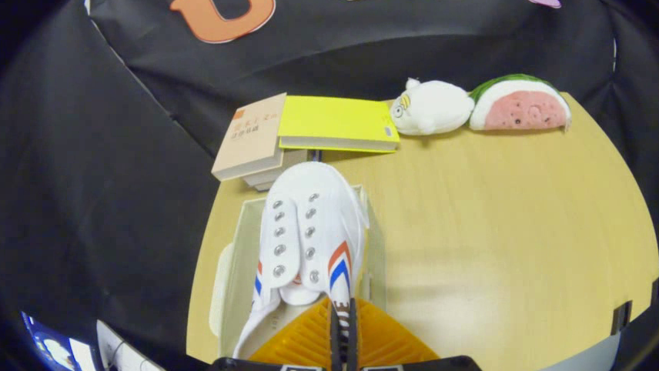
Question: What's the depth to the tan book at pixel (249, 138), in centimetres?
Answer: Close to 53.5 centimetres.

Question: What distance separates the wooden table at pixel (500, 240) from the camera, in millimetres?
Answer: 344 millimetres.

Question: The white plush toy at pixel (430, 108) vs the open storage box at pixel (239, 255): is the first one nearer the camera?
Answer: no

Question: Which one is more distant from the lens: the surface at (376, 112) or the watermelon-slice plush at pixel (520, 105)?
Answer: The surface at (376, 112), by depth.

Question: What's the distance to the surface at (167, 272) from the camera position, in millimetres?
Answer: That's 721 millimetres.

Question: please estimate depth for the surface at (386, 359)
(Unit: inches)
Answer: It's about 2.9 inches away.

